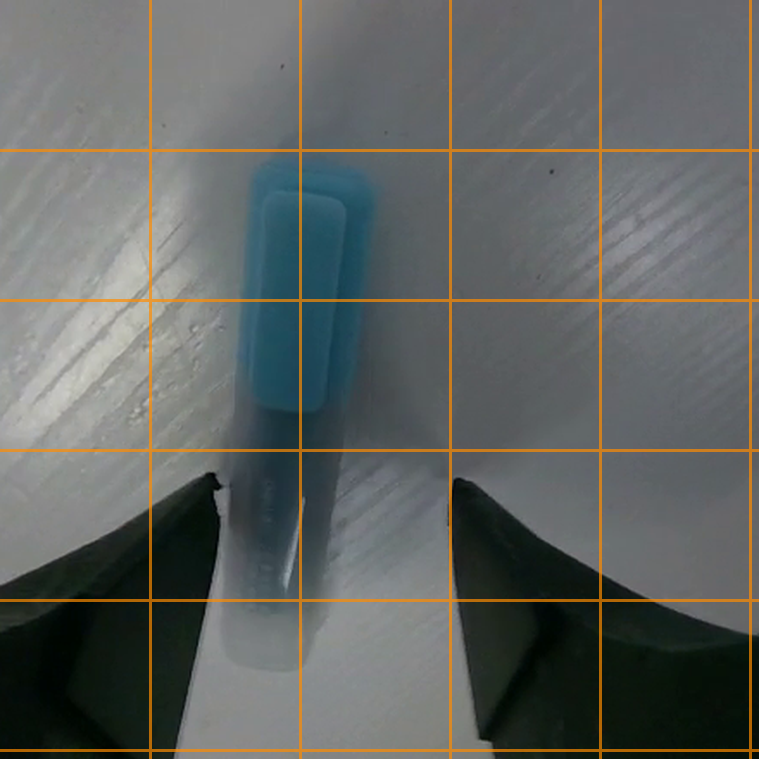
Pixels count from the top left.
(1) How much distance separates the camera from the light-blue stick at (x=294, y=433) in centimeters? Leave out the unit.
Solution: 13.8
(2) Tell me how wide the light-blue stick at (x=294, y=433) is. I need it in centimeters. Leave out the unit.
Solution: 2.2
